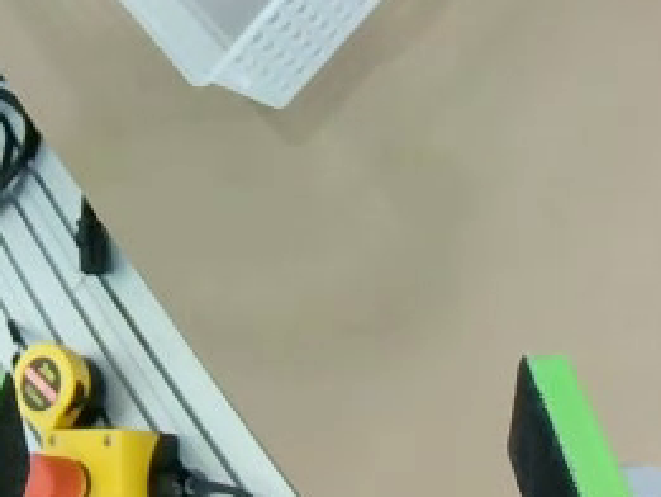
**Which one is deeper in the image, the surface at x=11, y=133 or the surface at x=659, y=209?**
The surface at x=11, y=133

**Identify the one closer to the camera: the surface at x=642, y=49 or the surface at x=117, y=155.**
The surface at x=642, y=49

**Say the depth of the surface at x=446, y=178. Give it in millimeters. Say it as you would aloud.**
Four hundred twenty-four millimetres

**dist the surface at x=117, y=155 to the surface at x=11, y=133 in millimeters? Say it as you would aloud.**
Two hundred seventy-six millimetres

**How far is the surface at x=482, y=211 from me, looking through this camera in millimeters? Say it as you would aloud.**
Four hundred fourteen millimetres

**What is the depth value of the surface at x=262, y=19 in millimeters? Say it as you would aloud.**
Three hundred ninety-nine millimetres

